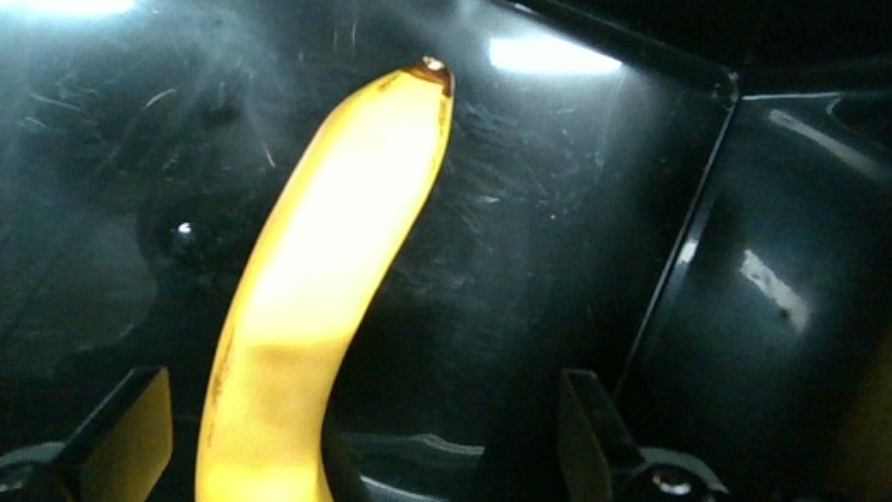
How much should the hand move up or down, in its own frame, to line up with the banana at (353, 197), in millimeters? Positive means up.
51
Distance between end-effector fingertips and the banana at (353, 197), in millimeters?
53
